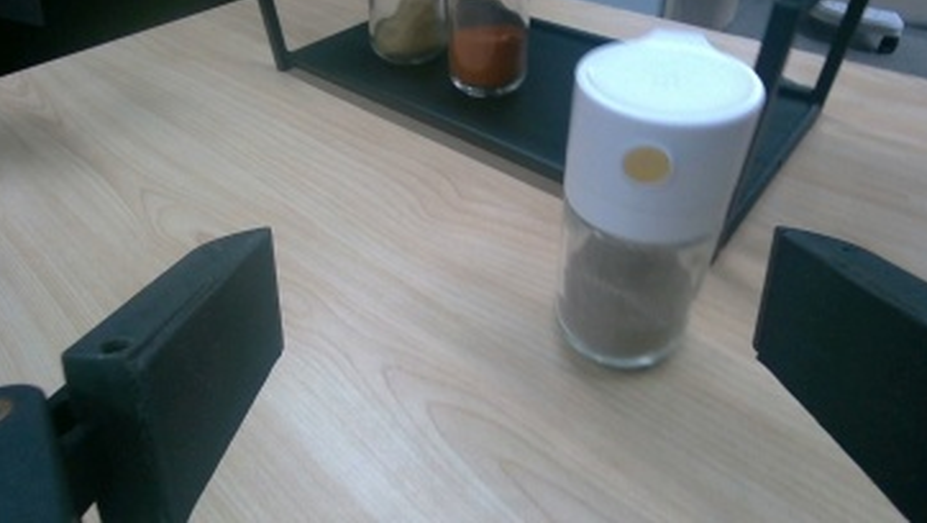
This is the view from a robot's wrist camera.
Pushing the round white flip-top lid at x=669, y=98 to the brown spice jar moves it, in depth from the camera, farther
The horizontal direction the brown spice jar must move in the image to reach the round white flip-top lid is right.
